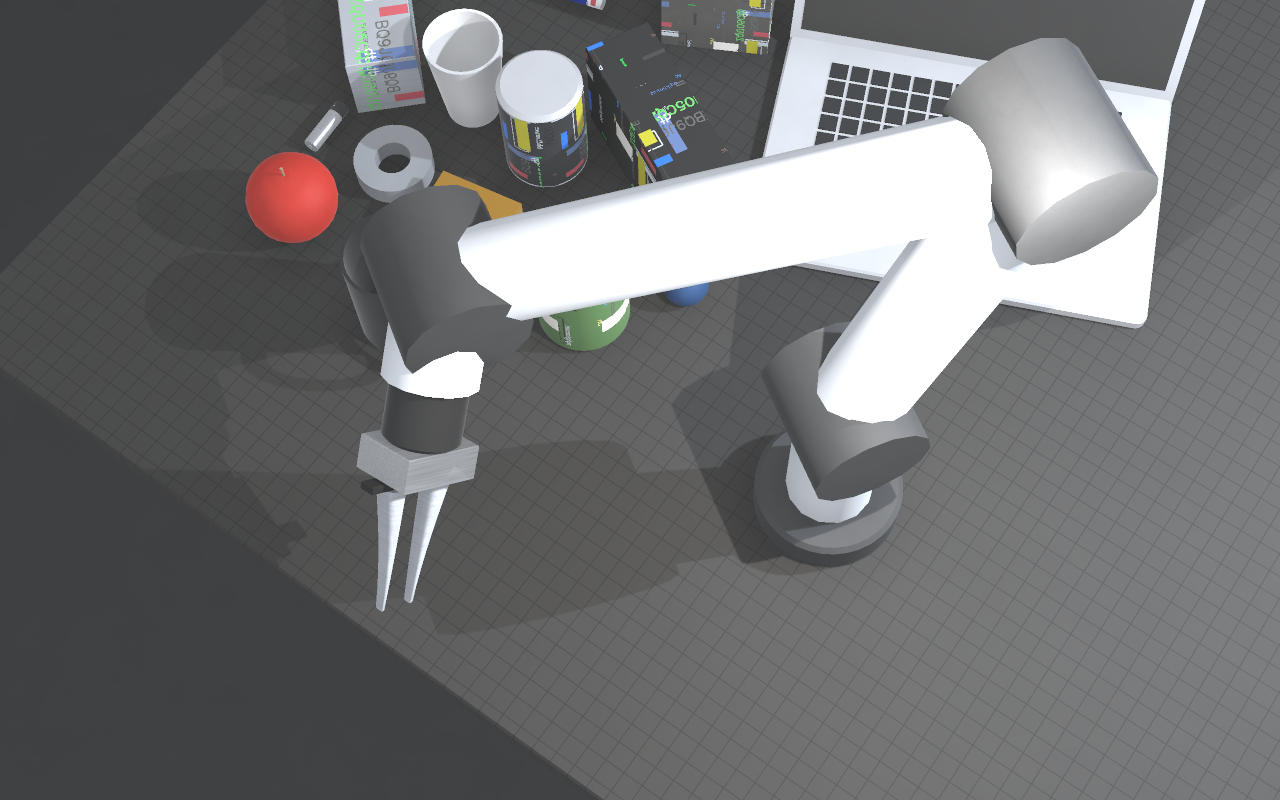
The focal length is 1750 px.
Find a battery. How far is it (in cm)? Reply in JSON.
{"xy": [326, 126], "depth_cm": 157.0}
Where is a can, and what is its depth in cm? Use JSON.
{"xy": [543, 117], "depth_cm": 145.7}
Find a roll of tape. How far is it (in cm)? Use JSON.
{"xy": [386, 147], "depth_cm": 155.9}
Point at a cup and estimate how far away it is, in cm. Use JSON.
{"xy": [463, 52], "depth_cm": 156.2}
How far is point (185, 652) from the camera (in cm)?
229.7
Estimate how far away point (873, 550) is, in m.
1.400
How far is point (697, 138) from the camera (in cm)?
145.0
